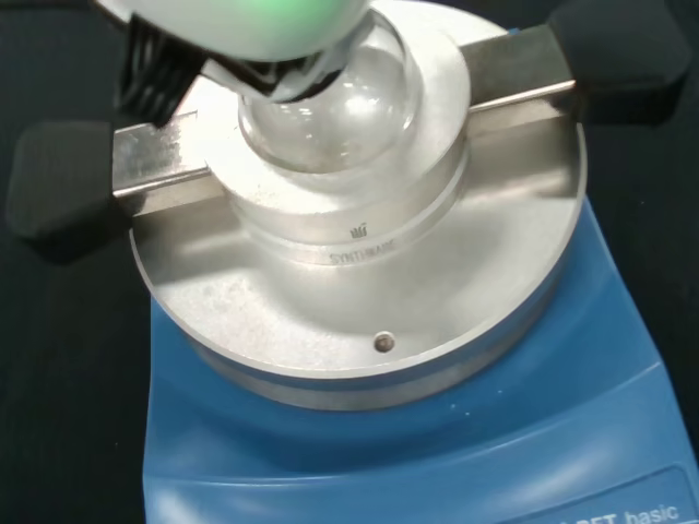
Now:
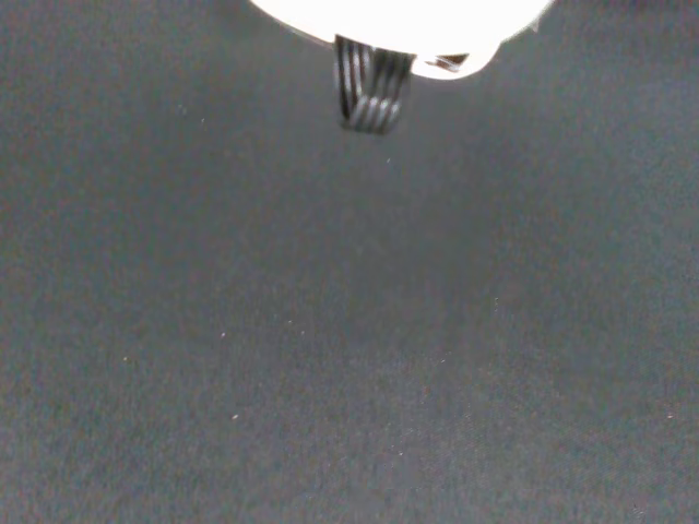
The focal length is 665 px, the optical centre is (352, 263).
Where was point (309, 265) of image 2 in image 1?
out of view
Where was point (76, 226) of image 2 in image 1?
out of view
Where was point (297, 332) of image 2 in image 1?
out of view
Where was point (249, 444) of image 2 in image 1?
out of view
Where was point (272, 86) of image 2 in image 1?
out of view
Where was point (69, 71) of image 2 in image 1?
out of view
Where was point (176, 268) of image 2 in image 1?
out of view
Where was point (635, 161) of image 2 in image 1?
out of view
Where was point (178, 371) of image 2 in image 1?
out of view
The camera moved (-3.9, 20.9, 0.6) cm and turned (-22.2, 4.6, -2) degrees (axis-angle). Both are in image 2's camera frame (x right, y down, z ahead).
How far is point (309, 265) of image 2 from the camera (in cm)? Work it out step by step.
Match in image 1: out of view, so can't triangulate
Depth ≈ 23.8 cm
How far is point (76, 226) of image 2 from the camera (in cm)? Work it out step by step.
Match in image 1: out of view, so can't triangulate
Depth ≈ 24.3 cm
